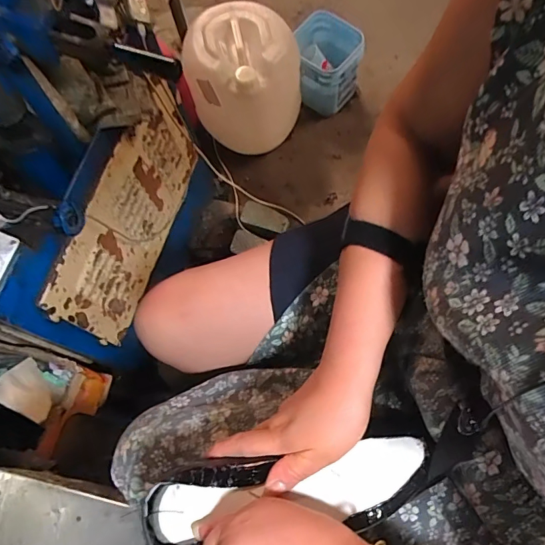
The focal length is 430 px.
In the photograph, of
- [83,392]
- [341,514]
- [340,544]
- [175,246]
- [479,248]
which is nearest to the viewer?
[479,248]

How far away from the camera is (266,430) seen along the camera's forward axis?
35.0cm

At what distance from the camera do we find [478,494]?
1.051 ft

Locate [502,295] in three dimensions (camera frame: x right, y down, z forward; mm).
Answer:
(123, 13, 217)

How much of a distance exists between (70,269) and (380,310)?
69.1 centimetres

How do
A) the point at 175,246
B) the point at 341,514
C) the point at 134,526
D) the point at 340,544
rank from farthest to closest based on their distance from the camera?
the point at 175,246 → the point at 134,526 → the point at 341,514 → the point at 340,544

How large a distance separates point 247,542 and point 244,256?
1.092ft

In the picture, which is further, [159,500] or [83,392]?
[83,392]

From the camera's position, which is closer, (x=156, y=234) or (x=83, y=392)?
(x=83, y=392)

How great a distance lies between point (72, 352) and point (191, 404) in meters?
0.620

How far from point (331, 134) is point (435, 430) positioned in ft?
4.637

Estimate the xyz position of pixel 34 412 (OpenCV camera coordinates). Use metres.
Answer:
(-0.480, 0.294, 0.907)

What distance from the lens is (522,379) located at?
0.190m

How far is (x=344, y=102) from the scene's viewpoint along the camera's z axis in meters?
1.622

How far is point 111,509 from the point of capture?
1.471 ft

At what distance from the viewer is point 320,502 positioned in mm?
322

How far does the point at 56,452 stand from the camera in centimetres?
82.9

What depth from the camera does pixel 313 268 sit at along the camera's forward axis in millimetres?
499

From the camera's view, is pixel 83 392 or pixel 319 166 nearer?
pixel 83 392

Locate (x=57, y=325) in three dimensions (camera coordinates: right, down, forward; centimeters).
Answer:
(-39.5, 10.8, 84.8)

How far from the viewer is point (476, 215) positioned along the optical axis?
226mm

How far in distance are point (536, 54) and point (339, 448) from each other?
0.890ft

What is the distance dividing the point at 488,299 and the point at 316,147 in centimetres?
143.5
